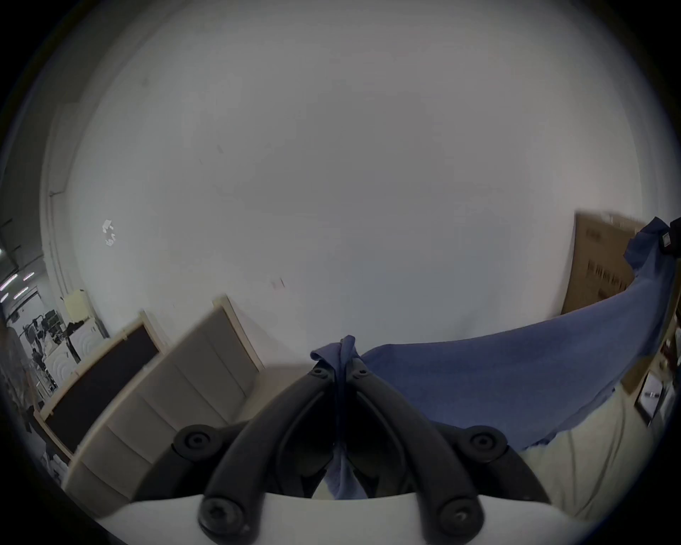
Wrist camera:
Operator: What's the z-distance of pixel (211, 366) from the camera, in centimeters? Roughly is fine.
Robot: Approx. 57 centimeters
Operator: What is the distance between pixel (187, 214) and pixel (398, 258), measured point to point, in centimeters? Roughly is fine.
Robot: Approx. 82 centimeters
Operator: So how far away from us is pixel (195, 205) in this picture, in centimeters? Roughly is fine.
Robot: Approx. 63 centimeters
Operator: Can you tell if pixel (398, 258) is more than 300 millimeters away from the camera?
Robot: Yes
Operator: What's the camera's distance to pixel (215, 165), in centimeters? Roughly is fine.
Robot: Approx. 56 centimeters
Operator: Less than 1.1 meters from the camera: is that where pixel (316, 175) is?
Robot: Yes
